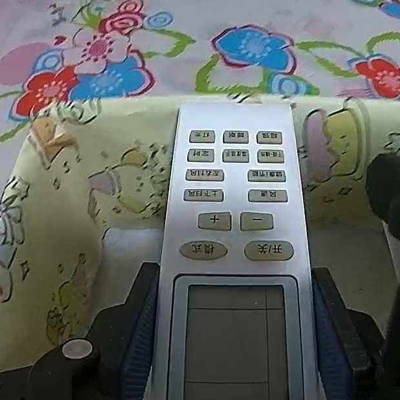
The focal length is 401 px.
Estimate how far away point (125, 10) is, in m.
0.392
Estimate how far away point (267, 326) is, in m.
0.102
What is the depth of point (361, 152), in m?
0.177
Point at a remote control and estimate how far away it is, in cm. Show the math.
Position in the image: (235, 237)
Edges: (160, 273), (311, 273)
Apparent size = 311 - 160 = 151 px
Physical size ~ 4.3 cm
Depth = focal length * physical size / apparent size = 401 * 4.3 / 151 = 11.4 cm
